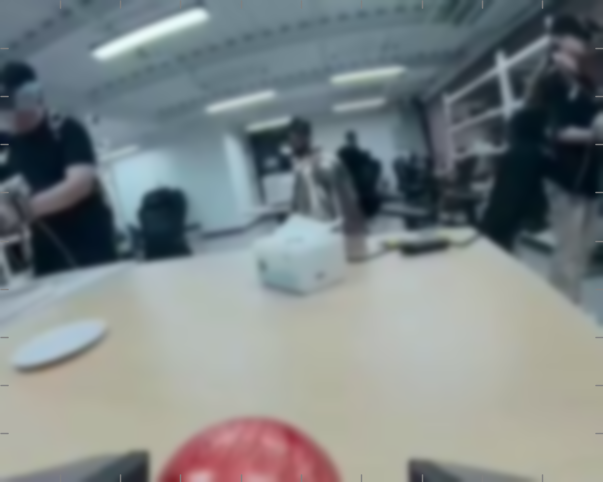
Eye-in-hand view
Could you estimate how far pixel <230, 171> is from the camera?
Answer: 513.0 cm
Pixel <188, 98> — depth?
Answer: 514.4 cm
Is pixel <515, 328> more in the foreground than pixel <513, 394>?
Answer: no
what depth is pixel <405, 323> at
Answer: 35.4 cm
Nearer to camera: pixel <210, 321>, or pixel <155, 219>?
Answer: pixel <210, 321>
